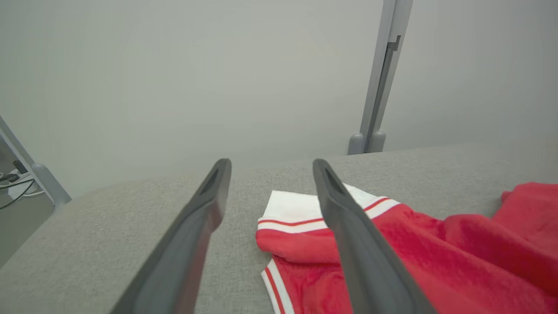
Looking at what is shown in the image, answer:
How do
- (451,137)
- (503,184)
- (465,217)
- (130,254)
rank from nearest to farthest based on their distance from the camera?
1. (465,217)
2. (130,254)
3. (503,184)
4. (451,137)

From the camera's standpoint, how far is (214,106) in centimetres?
53.6

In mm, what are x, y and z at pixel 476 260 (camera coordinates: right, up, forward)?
(155, -85, 159)

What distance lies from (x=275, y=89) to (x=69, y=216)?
44.4 centimetres

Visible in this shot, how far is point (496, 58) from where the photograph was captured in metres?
0.528

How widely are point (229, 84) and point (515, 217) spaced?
51.7 cm

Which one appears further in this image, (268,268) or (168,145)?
(168,145)

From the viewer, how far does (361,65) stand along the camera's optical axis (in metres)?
0.512

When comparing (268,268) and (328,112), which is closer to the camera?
(268,268)

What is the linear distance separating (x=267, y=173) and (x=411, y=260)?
0.202m

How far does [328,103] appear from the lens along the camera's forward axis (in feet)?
1.833

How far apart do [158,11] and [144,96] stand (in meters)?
0.190

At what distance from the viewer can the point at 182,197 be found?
11.33 inches

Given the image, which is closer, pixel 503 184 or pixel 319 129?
pixel 503 184

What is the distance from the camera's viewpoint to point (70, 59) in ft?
1.462

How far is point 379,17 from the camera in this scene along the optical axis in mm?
458

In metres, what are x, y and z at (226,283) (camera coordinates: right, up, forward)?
(-0.046, -0.116, 0.186)

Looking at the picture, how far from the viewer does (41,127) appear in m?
0.524

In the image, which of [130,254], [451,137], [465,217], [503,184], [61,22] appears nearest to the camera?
[465,217]

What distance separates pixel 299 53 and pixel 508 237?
45.8 centimetres

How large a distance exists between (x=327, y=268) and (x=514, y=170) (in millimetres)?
322

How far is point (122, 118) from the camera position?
532 mm

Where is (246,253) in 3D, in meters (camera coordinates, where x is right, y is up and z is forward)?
(-0.031, -0.100, 0.210)
